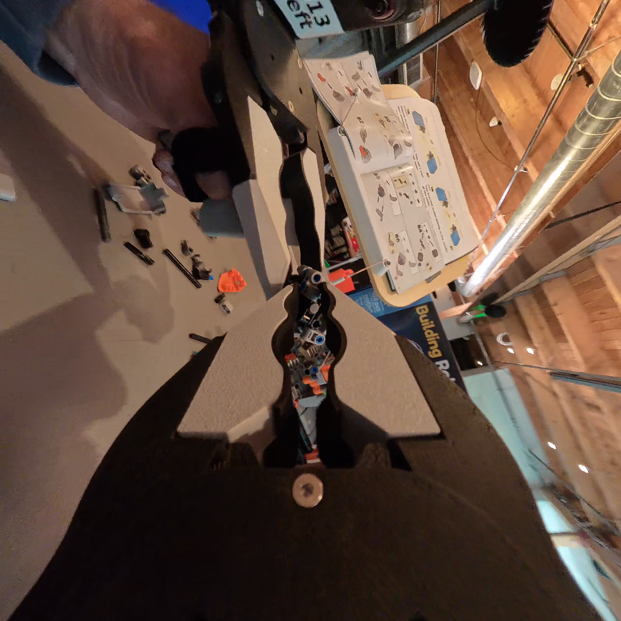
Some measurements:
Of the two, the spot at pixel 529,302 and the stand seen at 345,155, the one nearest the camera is the stand seen at 345,155.
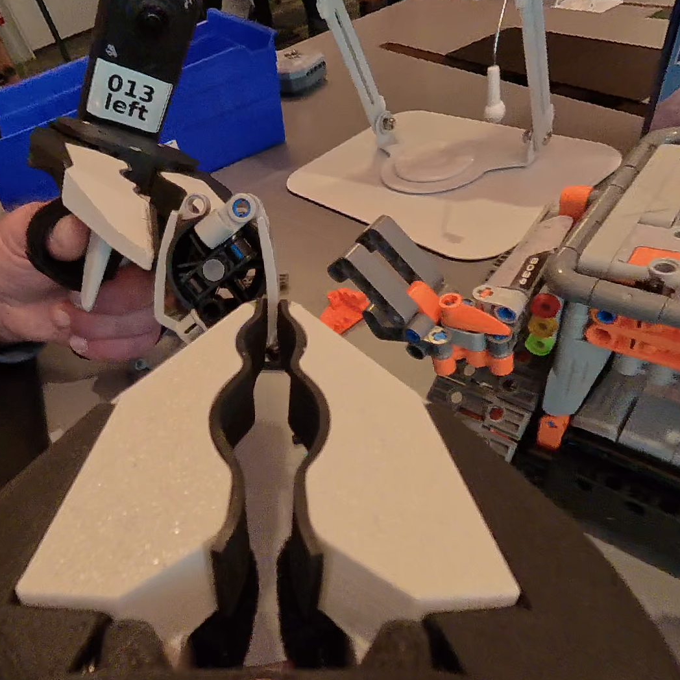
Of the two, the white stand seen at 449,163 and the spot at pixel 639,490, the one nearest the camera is the spot at pixel 639,490.
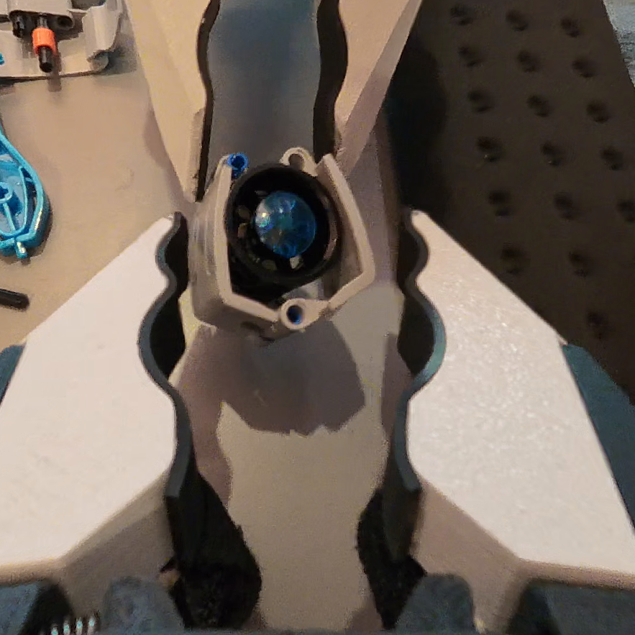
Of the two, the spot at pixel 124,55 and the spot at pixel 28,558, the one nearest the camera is the spot at pixel 28,558.
